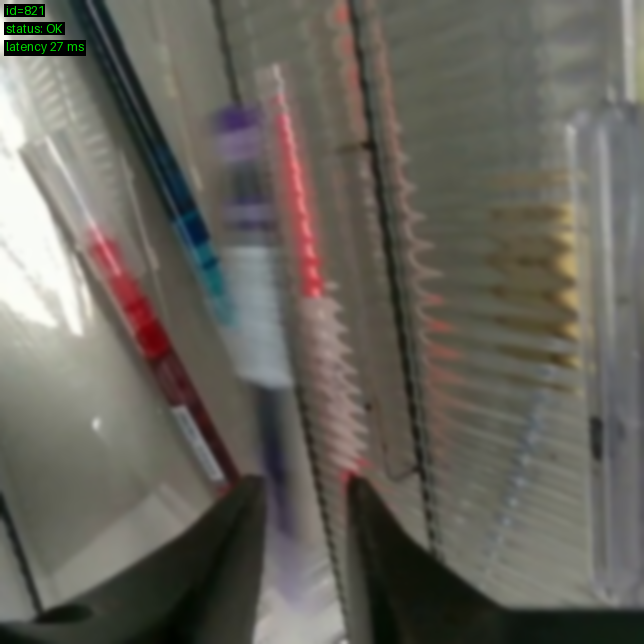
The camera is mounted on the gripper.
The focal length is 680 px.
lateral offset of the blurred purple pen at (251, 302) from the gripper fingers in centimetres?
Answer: left 2 cm
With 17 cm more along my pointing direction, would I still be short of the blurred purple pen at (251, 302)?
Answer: nope
